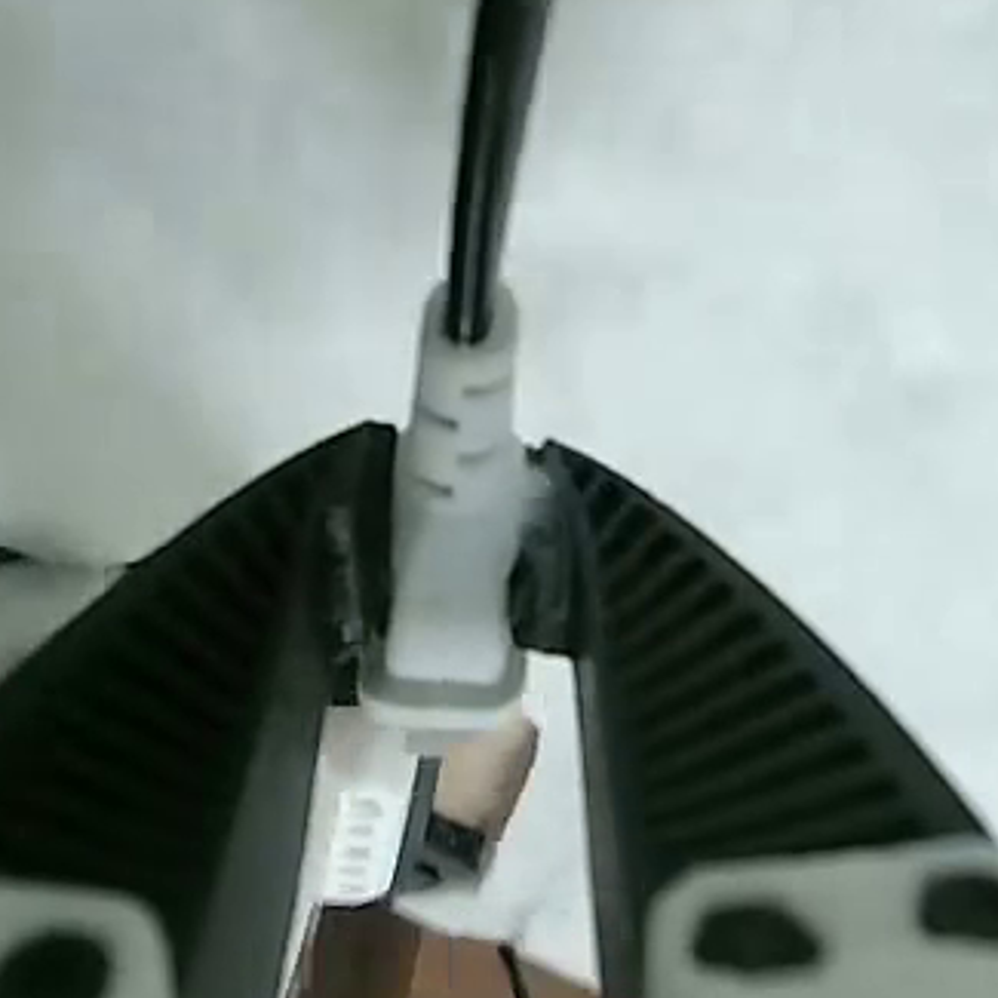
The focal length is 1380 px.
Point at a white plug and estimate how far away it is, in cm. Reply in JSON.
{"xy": [446, 683], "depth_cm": 12.7}
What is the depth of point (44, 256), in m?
0.170
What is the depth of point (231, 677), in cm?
9.9
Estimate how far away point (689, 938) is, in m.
0.075
